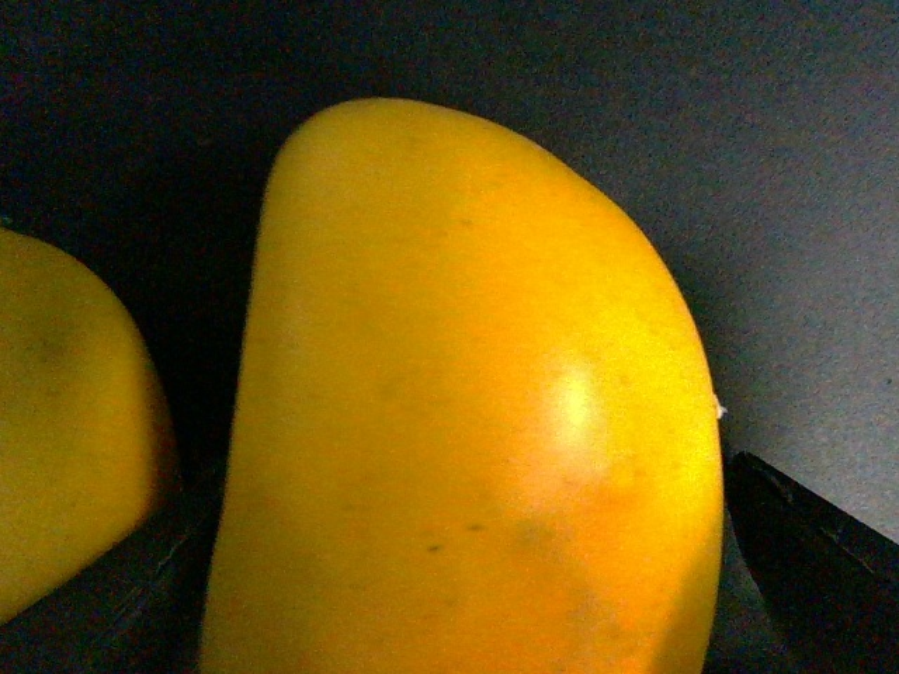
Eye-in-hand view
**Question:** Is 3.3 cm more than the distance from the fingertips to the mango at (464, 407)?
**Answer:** No.

